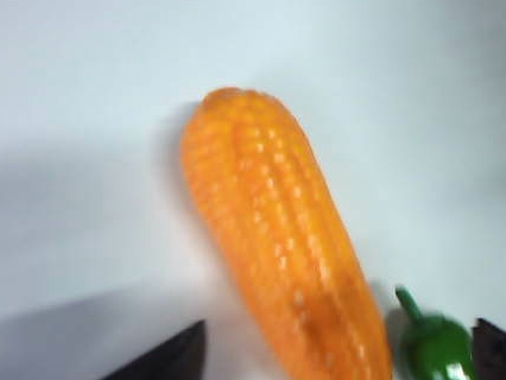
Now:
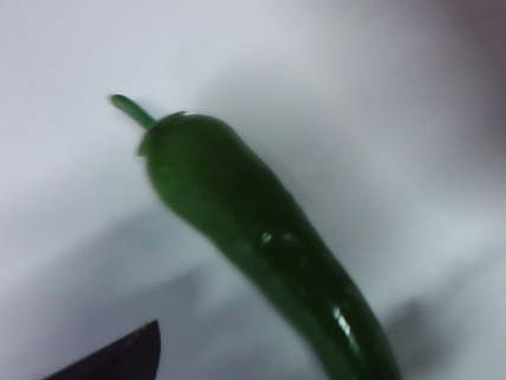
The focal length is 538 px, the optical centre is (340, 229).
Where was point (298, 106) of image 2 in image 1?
[466, 304]
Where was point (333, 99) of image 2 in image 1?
[489, 305]
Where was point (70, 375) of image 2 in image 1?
on the gripper
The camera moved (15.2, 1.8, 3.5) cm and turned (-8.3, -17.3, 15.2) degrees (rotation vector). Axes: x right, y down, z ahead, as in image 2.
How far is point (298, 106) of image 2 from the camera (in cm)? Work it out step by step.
Match in image 1: (466, 304)
Lens distortion: small
Without the rotation = (466, 304) rotated by (8.3, 17.3, -15.2) degrees = (661, 167)
Parallax in x = 661 - 298 = 363 px
Pixels from centre = 661 - 340 = 321 px
Depth = (focal length × move right - pixels from centre × move ahead) / parallax = (538 × 15.2 - 321 × 3.5) / 363 = (8177.6 - 1123.5) / 363 = 7054.1 / 363 = 19.4 cm
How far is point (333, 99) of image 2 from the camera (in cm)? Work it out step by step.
Match in image 1: (489, 305)
Lens distortion: small
Without the rotation = (489, 305) rotated by (8.3, 17.3, -15.2) degrees = (690, 161)
Parallax in x = 690 - 333 = 357 px
Pixels from centre = 690 - 340 = 350 px
Depth = (focal length × move right - pixels from centre × move ahead) / parallax = (538 × 15.2 - 350 × 3.5) / 357 = (8177.6 - 1225) / 357 = 6952.6 / 357 = 19.5 cm
